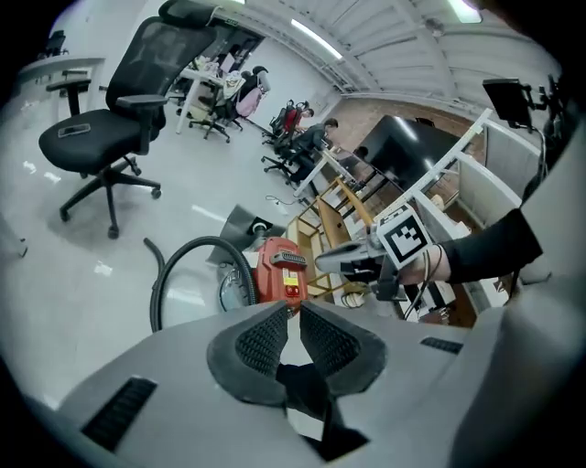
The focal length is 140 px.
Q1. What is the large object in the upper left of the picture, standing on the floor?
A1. A black office chair

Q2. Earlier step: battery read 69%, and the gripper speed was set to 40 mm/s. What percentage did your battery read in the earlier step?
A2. The battery read 69% in the earlier step.

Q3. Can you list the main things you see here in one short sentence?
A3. I see a black office chair, a red machine, a dark hose, desks, people seated in the background, and a hand-held device with a black-and-white square marker.

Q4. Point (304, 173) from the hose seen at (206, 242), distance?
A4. Roughly 2075 mm.

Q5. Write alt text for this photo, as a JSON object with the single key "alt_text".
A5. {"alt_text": "Fisheye view past dark gripper fingers into a workspace with a shiny pale floor, office furniture and people at desks in the background."}

